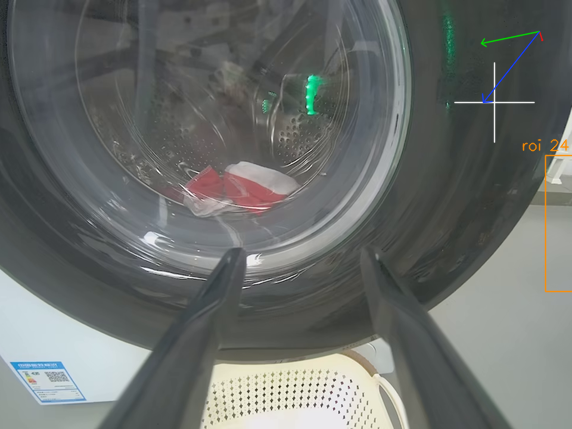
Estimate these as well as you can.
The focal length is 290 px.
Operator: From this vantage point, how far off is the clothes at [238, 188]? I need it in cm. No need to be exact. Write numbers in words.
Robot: Thirty-nine centimetres.
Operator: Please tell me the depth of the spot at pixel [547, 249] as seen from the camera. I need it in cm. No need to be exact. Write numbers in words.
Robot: One hundred centimetres.
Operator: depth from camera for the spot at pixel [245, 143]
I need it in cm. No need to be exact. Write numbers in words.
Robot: Thirty-seven centimetres.
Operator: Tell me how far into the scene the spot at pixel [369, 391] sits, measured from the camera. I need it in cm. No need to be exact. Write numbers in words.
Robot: Forty centimetres.
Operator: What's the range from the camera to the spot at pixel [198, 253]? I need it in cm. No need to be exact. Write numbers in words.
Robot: Thirty-four centimetres.
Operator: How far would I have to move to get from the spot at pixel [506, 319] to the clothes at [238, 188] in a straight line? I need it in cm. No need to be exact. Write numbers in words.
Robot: Seventy-seven centimetres.
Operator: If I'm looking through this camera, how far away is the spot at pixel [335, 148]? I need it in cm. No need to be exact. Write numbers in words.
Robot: Thirty-three centimetres.
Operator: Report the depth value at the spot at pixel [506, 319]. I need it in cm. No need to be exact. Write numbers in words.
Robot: Sixty-nine centimetres.
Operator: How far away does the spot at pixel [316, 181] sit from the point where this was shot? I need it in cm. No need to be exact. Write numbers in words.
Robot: Thirty-six centimetres.
